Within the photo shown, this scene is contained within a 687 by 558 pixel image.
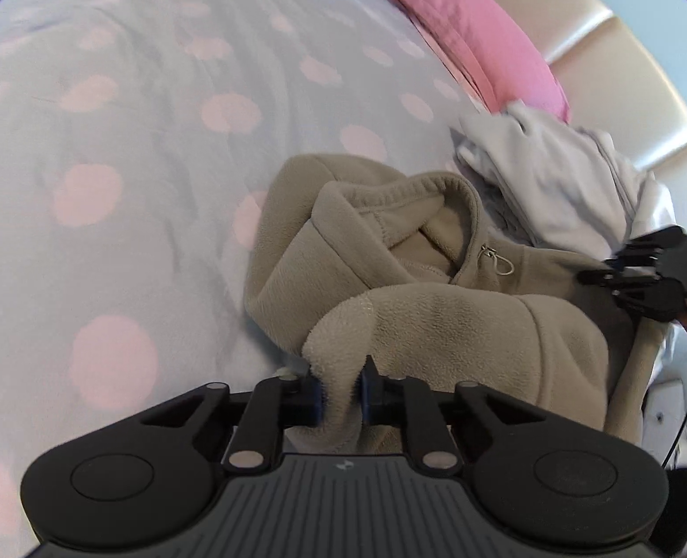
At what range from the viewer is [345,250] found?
0.192 m

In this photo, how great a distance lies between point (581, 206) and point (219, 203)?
1.608ft

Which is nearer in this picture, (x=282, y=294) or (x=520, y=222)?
(x=282, y=294)

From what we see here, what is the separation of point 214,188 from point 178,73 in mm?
195

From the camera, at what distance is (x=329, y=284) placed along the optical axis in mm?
195

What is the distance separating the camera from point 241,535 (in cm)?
3.9

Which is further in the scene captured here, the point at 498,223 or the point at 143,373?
the point at 498,223

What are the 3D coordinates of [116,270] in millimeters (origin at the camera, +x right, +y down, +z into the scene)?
(-177, -7, 213)

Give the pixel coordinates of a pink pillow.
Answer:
(475, 47)

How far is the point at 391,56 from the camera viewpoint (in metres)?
0.602

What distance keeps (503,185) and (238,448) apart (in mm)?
490

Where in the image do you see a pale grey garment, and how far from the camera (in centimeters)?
(550, 189), 41.5 centimeters

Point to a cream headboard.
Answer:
(617,47)

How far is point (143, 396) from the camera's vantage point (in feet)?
0.623

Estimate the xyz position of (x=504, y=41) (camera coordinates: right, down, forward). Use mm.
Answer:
(469, -697, 689)

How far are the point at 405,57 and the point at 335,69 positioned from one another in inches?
11.35

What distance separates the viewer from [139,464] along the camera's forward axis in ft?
0.165

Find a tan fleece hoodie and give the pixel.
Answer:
(431, 299)

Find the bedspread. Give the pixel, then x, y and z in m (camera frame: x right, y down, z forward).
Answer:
[121,166], at (-0.206, -0.105, 0.243)

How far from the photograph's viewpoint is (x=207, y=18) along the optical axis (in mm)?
384

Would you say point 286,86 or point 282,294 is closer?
point 282,294

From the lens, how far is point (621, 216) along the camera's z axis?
351 millimetres
